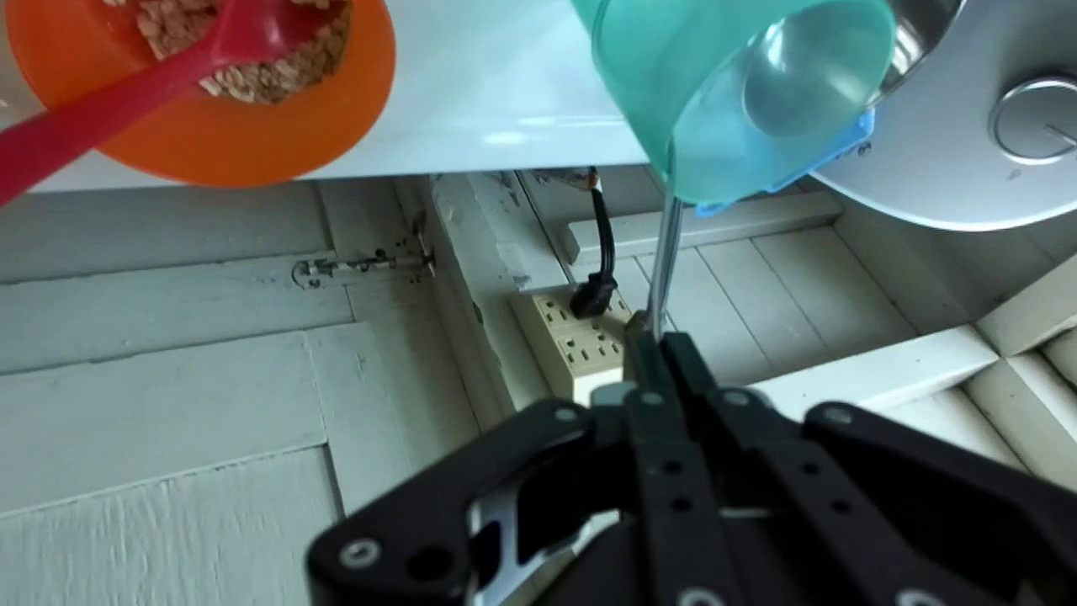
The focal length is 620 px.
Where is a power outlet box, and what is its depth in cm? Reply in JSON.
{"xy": [577, 346], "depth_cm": 46.6}
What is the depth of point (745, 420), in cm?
12.0
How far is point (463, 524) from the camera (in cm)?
9.3
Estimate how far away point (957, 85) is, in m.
0.38
